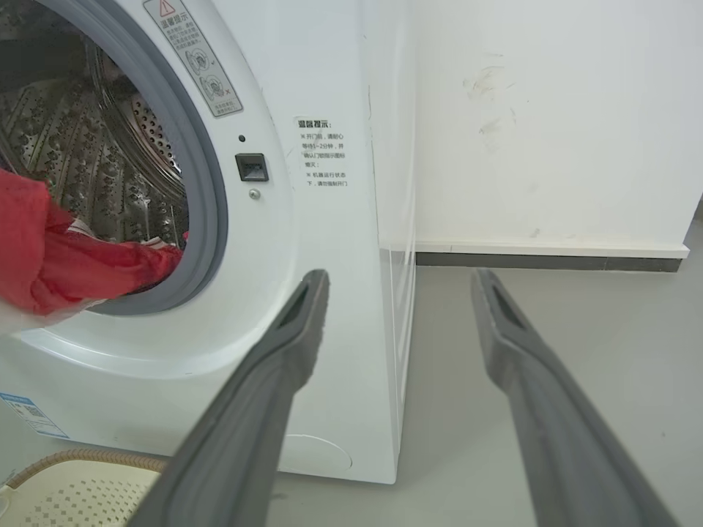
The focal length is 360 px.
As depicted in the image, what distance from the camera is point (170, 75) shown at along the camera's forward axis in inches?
10.74

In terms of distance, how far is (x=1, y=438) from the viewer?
0.697m

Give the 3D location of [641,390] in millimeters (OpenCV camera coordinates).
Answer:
(524, 232, 591)

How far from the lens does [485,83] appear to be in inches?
28.60

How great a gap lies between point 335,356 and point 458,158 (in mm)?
625

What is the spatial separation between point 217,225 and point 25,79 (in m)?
0.443

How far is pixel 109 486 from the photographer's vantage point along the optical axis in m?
0.499

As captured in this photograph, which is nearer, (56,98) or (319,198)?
(319,198)

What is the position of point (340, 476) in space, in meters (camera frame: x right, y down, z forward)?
(-0.015, 0.308, 0.528)

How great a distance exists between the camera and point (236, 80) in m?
0.262

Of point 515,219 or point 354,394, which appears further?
point 515,219

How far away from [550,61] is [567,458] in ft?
2.750

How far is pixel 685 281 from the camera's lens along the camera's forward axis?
809 mm

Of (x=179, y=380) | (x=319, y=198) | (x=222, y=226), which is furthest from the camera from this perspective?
(x=179, y=380)

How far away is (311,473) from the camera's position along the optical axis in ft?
1.765

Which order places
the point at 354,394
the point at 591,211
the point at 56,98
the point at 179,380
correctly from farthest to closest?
the point at 591,211
the point at 56,98
the point at 179,380
the point at 354,394

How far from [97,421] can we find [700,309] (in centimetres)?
118.4

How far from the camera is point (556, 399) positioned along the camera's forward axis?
0.068 metres

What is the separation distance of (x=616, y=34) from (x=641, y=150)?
0.250 meters

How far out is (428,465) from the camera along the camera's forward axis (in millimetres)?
554

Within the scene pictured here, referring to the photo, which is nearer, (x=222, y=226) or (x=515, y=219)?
(x=222, y=226)

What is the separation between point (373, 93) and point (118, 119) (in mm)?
576

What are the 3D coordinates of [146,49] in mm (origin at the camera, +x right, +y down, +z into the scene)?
(-143, -151, 265)
